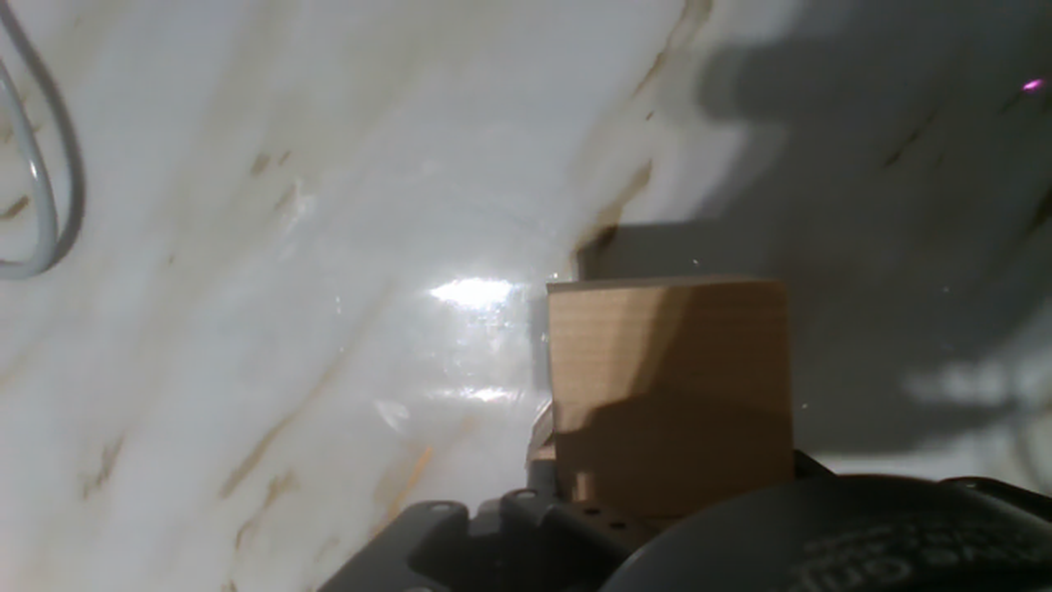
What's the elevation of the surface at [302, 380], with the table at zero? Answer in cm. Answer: 0.0 centimetres.
